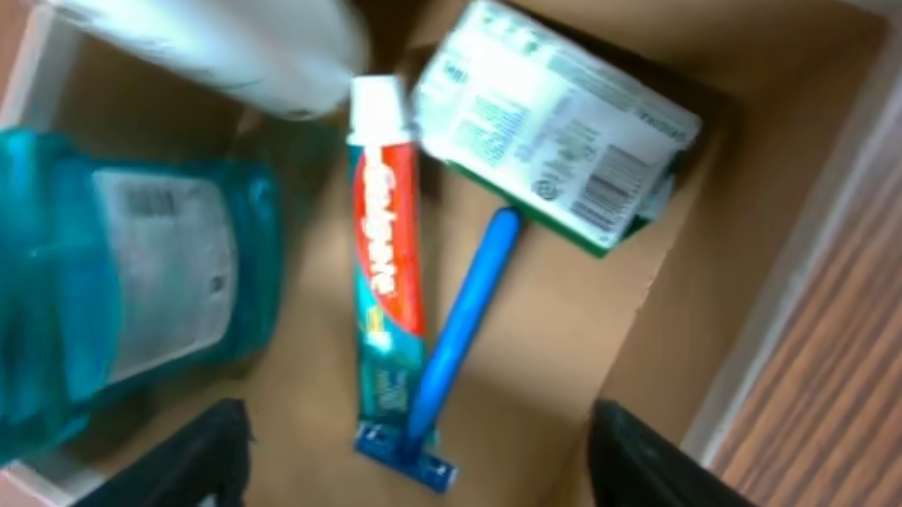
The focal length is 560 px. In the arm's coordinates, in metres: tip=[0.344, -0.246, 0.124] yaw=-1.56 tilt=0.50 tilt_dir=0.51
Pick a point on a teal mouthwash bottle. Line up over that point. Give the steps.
Teal mouthwash bottle: pixel (43, 315)
Going straight down, the gripper lands at: (503, 310)
Offset right in the picture ~ -0.088 m
Offset up in the picture ~ 0.013 m
Picture right, in the arm's axes = (cos(yaw), sin(yaw)) = (cos(-1.56), sin(-1.56)) = (0.011, -1.000)
Picture up, in the arm's axes = (-sin(yaw), cos(yaw)) = (1.000, 0.011)
Move = offset right * picture right + offset up * picture up = -0.088 * (0.011, -1.000) + 0.013 * (1.000, 0.011) = (0.012, 0.088) m
Goal = tip + move = (0.344, -0.246) + (0.012, 0.088) = (0.356, -0.158) m
Length of the move = sqrt(0.012**2 + 0.088**2) = 0.089 m
Lined up to begin with (within 0.02 m)? 0.089 >= 0.02, so no
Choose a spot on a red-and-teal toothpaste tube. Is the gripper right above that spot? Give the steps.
Red-and-teal toothpaste tube: pixel (385, 263)
Going straight down, the gripper lands at: (503, 310)
Offset right in the picture ~ -0.038 m
Offset up in the picture ~ 0.019 m
Picture right, in the arm's axes = (cos(yaw), sin(yaw)) = (cos(-1.56), sin(-1.56)) = (0.011, -1.000)
Picture up, in the arm's axes = (-sin(yaw), cos(yaw)) = (1.000, 0.011)
Move = offset right * picture right + offset up * picture up = -0.038 * (0.011, -1.000) + 0.019 * (1.000, 0.011) = (0.019, 0.038) m
Goal = tip + move = (0.344, -0.246) + (0.019, 0.038) = (0.363, -0.208) m
Length of the move = sqrt(0.019**2 + 0.038**2) = 0.042 m
Lined up (within 0.02 m)? 0.042 >= 0.02, so no
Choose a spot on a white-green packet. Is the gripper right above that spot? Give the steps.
White-green packet: pixel (560, 124)
Going straight down, the gripper lands at: (503, 310)
Offset right in the picture ~ 0.022 m
Offset up in the picture ~ 0.067 m
Picture right, in the arm's axes = (cos(yaw), sin(yaw)) = (cos(-1.56), sin(-1.56)) = (0.011, -1.000)
Picture up, in the arm's axes = (-sin(yaw), cos(yaw)) = (1.000, 0.011)
Move = offset right * picture right + offset up * picture up = 0.022 * (0.011, -1.000) + 0.067 * (1.000, 0.011) = (0.067, -0.021) m
Goal = tip + move = (0.344, -0.246) + (0.067, -0.021) = (0.411, -0.267) m
Length of the move = sqrt(0.067**2 + (-0.021)**2) = 0.070 m
Lined up (within 0.02 m)? 0.070 >= 0.02, so no
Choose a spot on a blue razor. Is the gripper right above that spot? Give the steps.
Blue razor: pixel (457, 332)
Going straight down, the gripper lands at: (503, 310)
Offset right in the picture ~ -0.015 m
Offset up in the picture ~ -0.008 m
Picture right, in the arm's axes = (cos(yaw), sin(yaw)) = (cos(-1.56), sin(-1.56)) = (0.011, -1.000)
Picture up, in the arm's axes = (-sin(yaw), cos(yaw)) = (1.000, 0.011)
Move = offset right * picture right + offset up * picture up = -0.015 * (0.011, -1.000) + (-0.008) * (1.000, 0.011) = (-0.008, 0.015) m
Goal = tip + move = (0.344, -0.246) + (-0.008, 0.015) = (0.336, -0.231) m
Length of the move = sqrt((-0.008)**2 + 0.015**2) = 0.017 m
Lined up (within 0.02 m)? 0.017 < 0.02, so yes
